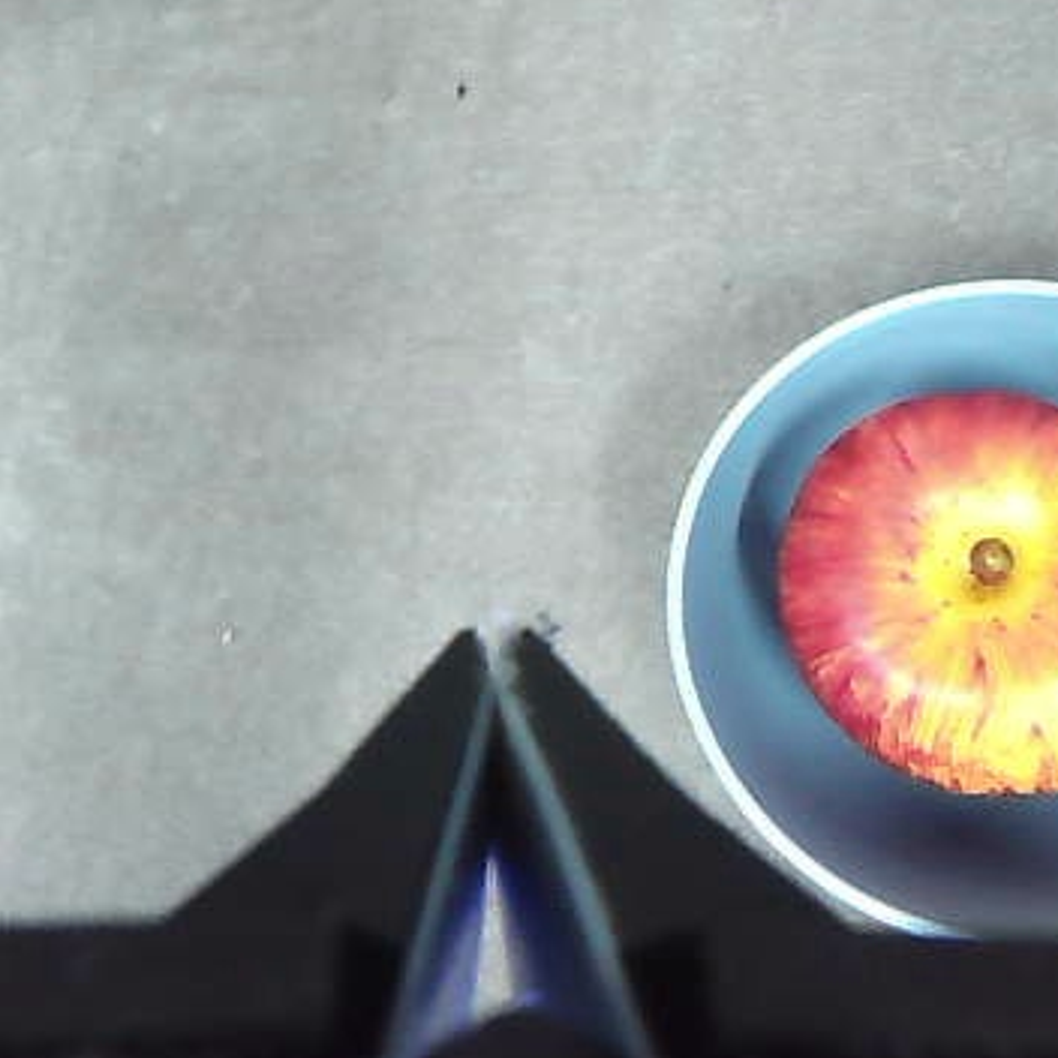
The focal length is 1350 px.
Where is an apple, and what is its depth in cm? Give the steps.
Location: (990, 593)
Edge pixels: (988, 392), (988, 791)
Span in pixels = 791 − 392 = 399 px
Real span ≈ 7.4 cm
Depth = focal length × real span ÷ span in pixels = 1350 × 7.4 ÷ 399 = 25.0 cm
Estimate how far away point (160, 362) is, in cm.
41.3
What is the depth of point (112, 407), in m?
0.416
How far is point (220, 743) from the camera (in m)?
0.371
